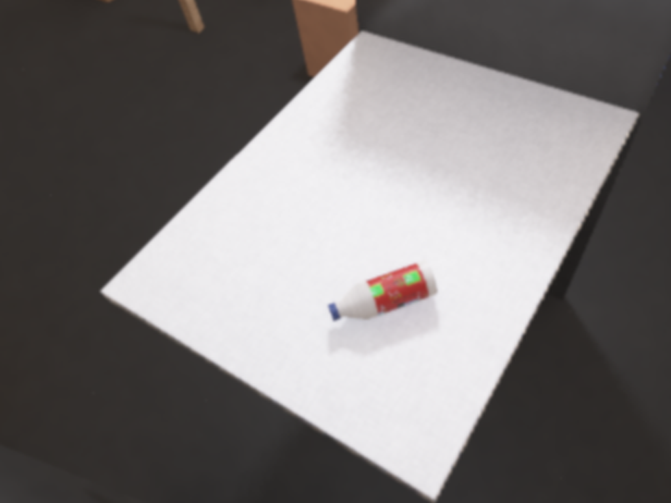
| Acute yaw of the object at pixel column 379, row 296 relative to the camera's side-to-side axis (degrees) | 18 |
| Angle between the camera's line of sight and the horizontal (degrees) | 53 |
